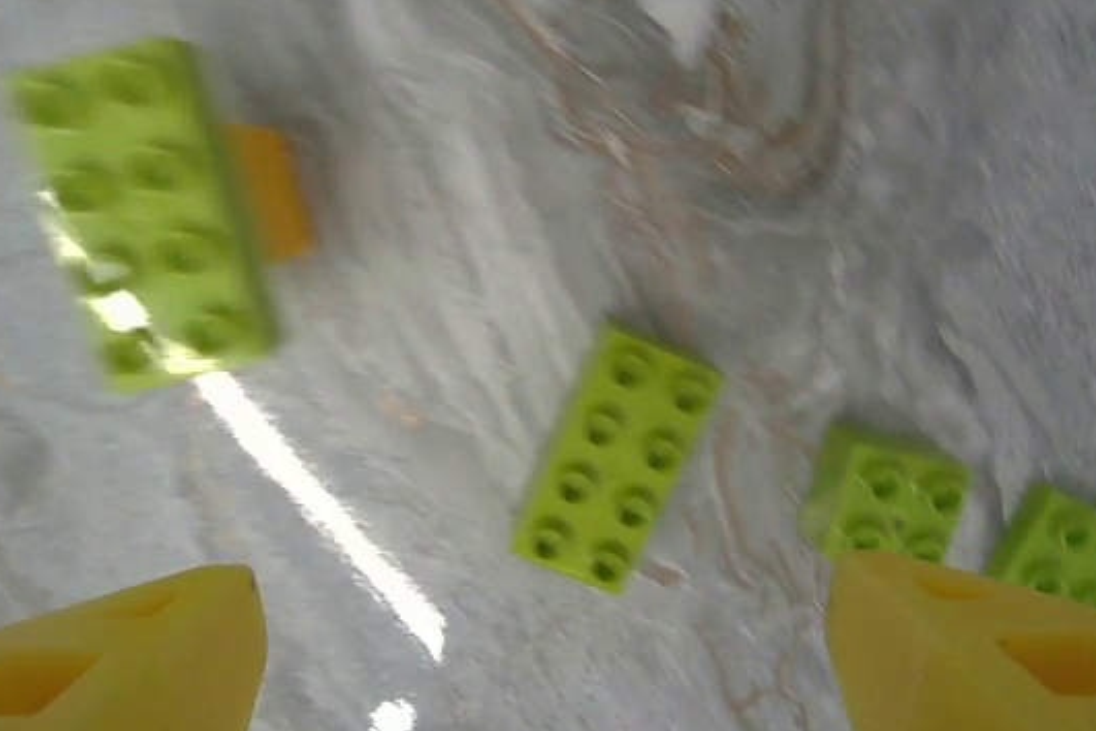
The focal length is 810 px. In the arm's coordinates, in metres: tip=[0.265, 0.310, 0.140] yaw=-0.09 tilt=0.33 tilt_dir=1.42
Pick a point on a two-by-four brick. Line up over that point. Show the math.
Two-by-four brick: at (616, 455)
Where the gripper would land: (531, 373)
Error right in the picture ≈ 0.020 m
Error up in the picture ≈ -0.017 m
Picture right, in the arm's axes = (cos(yaw), sin(yaw)) = (cos(-0.09), sin(-0.09)) = (0.996, -0.090)
Picture up, in the arm's axes = (-sin(yaw), cos(yaw)) = (0.090, 0.996)
Move = error right * picture right + error up * picture up = 0.020 * (0.996, -0.090) + (-0.017) * (0.090, 0.996) = (0.018, -0.019) m
Target = tip + move = (0.265, 0.310) + (0.018, -0.019) = (0.283, 0.291) m
Distance to move = sqrt(0.018^2 + (-0.019)^2) = 0.026 m
Lined up before the move (within 0.02 m)? 0.026 >= 0.02, so no
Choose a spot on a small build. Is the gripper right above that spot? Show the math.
Small build: at (141, 211)
Where the gripper would land: (531, 373)
Error right in the picture ≈ -0.073 m
Error up in the picture ≈ 0.046 m
Picture right, in the arm's axes = (cos(yaw), sin(yaw)) = (cos(-0.09), sin(-0.09)) = (0.996, -0.090)
Picture up, in the arm's axes = (-sin(yaw), cos(yaw)) = (0.090, 0.996)
Move = error right * picture right + error up * picture up = -0.073 * (0.996, -0.090) + 0.046 * (0.090, 0.996) = (-0.069, 0.052) m
Target = tip + move = (0.265, 0.310) + (-0.069, 0.052) = (0.196, 0.362) m
Distance to move = sqrt((-0.069)^2 + 0.052^2) = 0.086 m
Lined up (within 0.02 m)? 0.086 >= 0.02, so no
